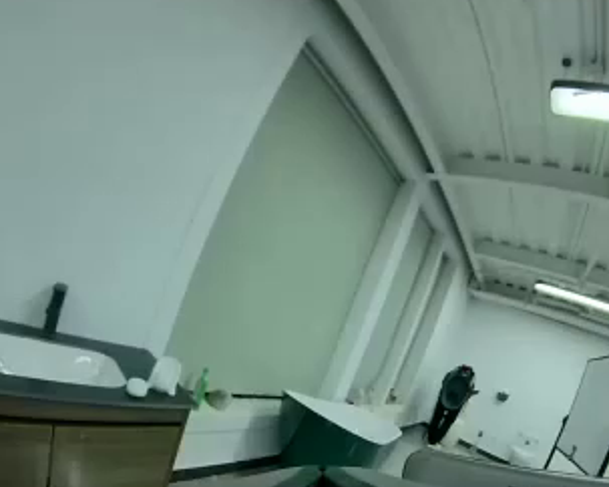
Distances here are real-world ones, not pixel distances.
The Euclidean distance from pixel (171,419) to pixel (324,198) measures 163.6 centimetres.
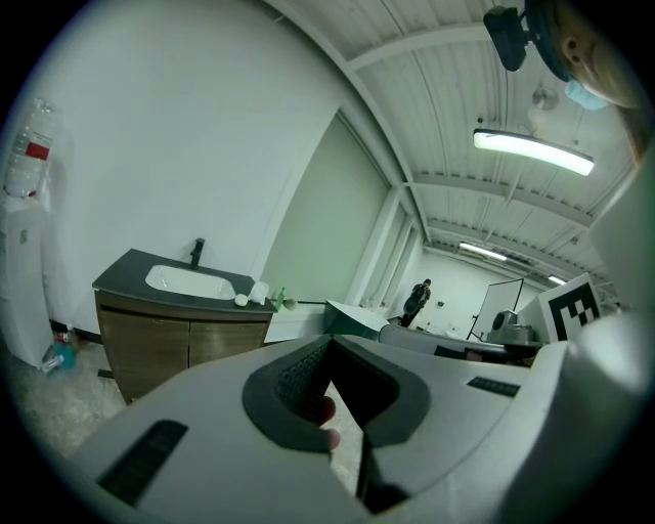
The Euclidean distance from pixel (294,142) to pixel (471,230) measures 401.3 centimetres.
